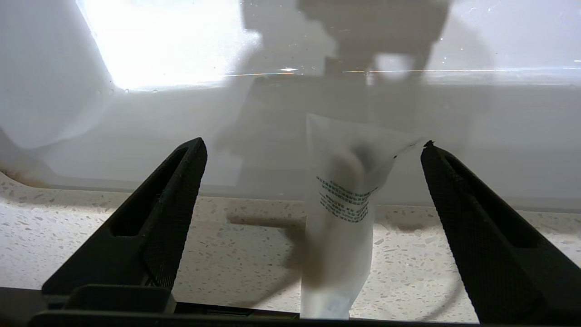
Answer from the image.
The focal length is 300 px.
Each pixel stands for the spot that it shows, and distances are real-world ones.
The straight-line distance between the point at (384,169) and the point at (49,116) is 0.216 meters.
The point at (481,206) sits 0.084 meters from the camera.
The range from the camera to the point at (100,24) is 0.209 meters.
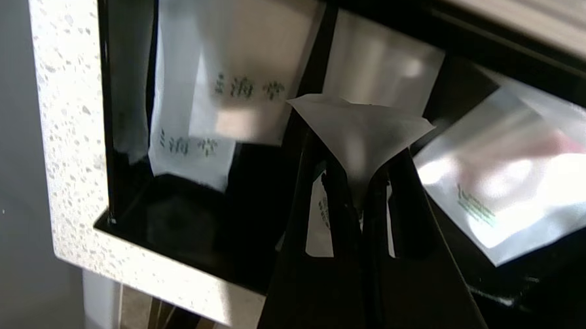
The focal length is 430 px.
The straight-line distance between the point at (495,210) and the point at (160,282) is 0.233 meters.
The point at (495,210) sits 0.161 meters from the camera.
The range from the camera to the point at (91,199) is 0.267 meters.
